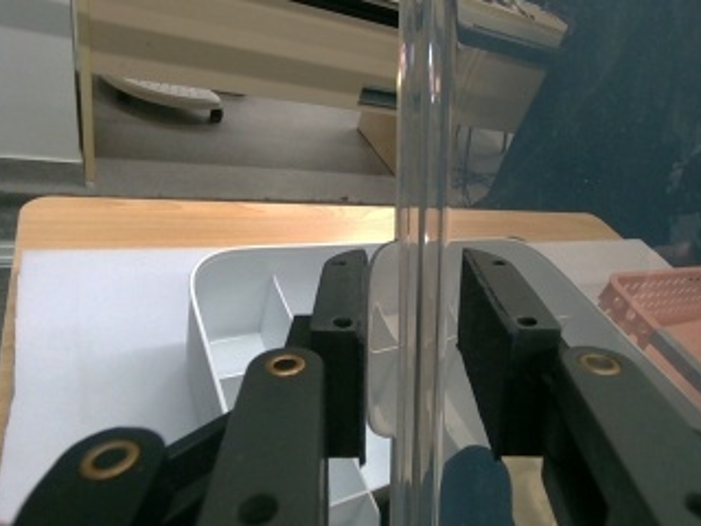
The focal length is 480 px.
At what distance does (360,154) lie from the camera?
2.019 meters

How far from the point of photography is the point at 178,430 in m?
0.276

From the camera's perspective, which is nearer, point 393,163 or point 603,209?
point 603,209

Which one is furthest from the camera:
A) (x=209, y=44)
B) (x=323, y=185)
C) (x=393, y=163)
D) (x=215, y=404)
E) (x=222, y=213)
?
(x=393, y=163)

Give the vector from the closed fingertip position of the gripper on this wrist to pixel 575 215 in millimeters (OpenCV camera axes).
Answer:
(68, -24, 59)

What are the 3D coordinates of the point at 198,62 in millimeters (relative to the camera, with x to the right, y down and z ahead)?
(-410, -542, 1289)

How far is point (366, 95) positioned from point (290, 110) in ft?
2.367

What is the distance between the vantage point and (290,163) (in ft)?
5.792

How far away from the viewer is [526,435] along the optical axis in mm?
77

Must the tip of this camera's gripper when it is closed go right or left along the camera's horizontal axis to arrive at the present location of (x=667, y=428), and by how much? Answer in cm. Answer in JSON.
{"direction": "right", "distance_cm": 2.3}

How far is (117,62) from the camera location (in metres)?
1.205

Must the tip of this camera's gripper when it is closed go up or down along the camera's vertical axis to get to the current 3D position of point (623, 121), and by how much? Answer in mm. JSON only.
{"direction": "up", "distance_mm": 58}

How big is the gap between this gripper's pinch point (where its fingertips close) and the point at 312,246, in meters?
0.220

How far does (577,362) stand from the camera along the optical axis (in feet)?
0.224

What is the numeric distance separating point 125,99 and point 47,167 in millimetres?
587

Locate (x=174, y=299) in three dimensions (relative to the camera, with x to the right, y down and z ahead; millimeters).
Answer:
(-129, 26, 351)

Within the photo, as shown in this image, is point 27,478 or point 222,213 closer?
point 27,478

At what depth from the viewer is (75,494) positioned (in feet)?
0.171

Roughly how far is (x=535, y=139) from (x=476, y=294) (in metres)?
0.097

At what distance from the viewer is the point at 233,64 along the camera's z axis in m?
1.325

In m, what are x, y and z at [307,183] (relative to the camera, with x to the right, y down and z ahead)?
(-0.150, -0.286, 1.701)

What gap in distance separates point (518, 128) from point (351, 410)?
0.412 ft

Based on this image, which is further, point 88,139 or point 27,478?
point 88,139

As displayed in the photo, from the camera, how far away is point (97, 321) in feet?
1.043

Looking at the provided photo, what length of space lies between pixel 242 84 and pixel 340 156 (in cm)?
63.0

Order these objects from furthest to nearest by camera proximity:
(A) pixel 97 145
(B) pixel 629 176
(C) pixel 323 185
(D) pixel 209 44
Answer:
(C) pixel 323 185 → (A) pixel 97 145 → (D) pixel 209 44 → (B) pixel 629 176

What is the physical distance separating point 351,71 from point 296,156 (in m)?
0.471
